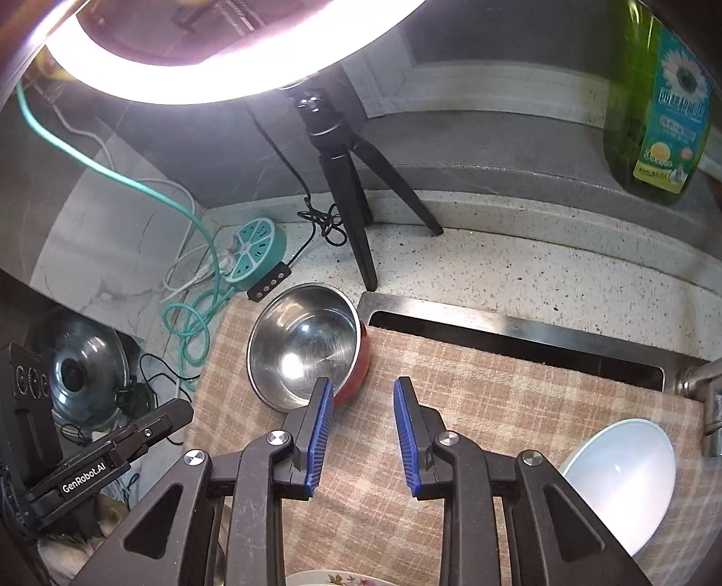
How far away does the surface at (x=191, y=418) sit from the point where this was shot? No need to be exact. Estimated at 16 cm.
Find the depth of the surface at (x=318, y=267). No need to be exact. Maybe 36 cm.
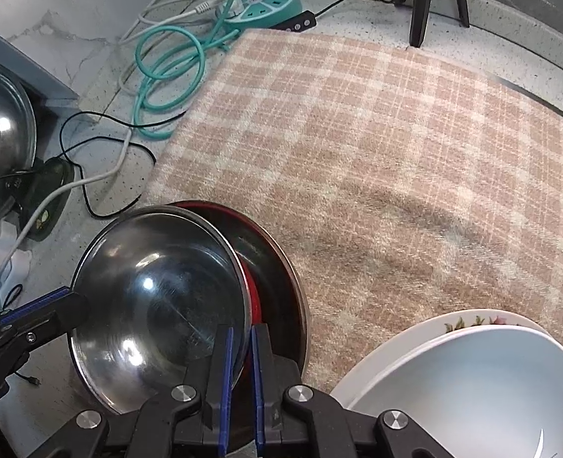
How far away does the surface at (x=418, y=351) sit from the point where this was shot? No need to be exact. Estimated at 13 cm.
Find the depth of the surface at (x=464, y=90). No need to be exact. Maybe 22 cm.
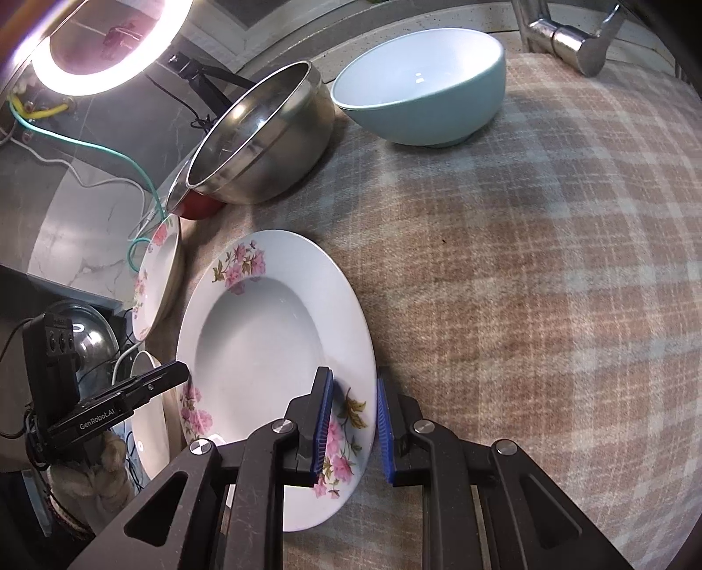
How far away does the surface at (x=563, y=170) sit from the point where this was shot? No need to be exact. Estimated at 11 cm.
Find the depth of the surface at (x=352, y=404). No need to be exact. Maybe 12 cm.
